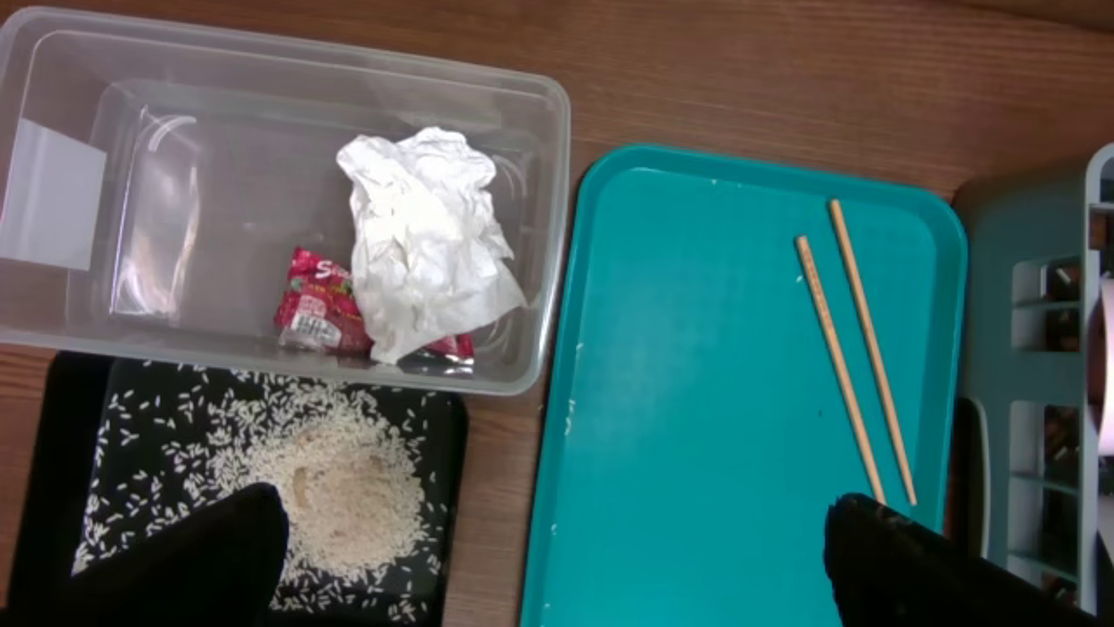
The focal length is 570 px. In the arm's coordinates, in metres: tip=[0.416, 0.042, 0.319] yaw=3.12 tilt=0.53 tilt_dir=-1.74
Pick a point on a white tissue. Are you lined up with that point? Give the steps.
White tissue: pixel (436, 288)
Going straight down, the gripper lands at: (518, 391)
Error right in the picture ≈ -0.057 m
Error up in the picture ≈ 0.070 m
Picture right, in the arm's axes = (cos(yaw), sin(yaw)) = (cos(3.12), sin(3.12)) = (-1.000, 0.022)
Picture up, in the arm's axes = (-sin(yaw), cos(yaw)) = (-0.022, -1.000)
Move = error right × picture right + error up × picture up = -0.057 × (-1.000, 0.022) + 0.070 × (-0.022, -1.000) = (0.055, -0.071) m
Goal = tip + move = (0.416, 0.042) + (0.055, -0.071) = (0.471, -0.029) m
Distance to move = √(0.055² + (-0.071)²) = 0.090 m
Lined up (within 0.02 m)? 0.090 ≥ 0.02, so no
